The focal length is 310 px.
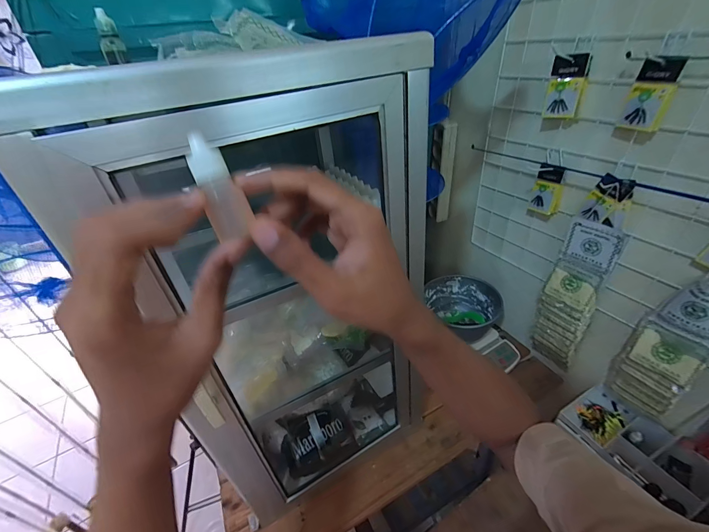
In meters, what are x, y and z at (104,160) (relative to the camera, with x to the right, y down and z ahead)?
(-0.179, -0.075, 0.224)

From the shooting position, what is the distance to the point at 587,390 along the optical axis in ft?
2.354

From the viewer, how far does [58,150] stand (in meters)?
0.208

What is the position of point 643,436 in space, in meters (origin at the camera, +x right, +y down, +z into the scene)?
(0.586, 0.345, 0.634)

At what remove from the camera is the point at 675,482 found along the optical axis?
0.581 m

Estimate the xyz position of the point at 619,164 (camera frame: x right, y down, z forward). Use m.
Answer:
(0.447, -0.171, 0.530)

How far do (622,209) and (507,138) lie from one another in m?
0.262

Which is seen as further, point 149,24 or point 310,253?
point 149,24

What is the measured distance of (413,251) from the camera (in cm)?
41.7

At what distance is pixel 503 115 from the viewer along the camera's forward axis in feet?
2.196

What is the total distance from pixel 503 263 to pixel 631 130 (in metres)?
0.388

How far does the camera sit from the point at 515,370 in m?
0.763

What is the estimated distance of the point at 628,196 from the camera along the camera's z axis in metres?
0.526

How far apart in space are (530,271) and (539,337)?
6.44 inches

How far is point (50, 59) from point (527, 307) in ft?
3.341

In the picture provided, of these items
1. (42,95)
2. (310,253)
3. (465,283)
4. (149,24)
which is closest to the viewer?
(310,253)

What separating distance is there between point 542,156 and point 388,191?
448mm

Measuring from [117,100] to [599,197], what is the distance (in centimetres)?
69.1

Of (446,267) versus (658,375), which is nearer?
(658,375)

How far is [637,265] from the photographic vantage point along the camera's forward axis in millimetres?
556

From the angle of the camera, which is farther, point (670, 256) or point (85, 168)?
point (670, 256)

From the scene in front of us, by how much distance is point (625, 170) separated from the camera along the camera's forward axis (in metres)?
0.524

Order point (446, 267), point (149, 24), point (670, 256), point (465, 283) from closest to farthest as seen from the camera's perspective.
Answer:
point (149, 24) < point (670, 256) < point (465, 283) < point (446, 267)
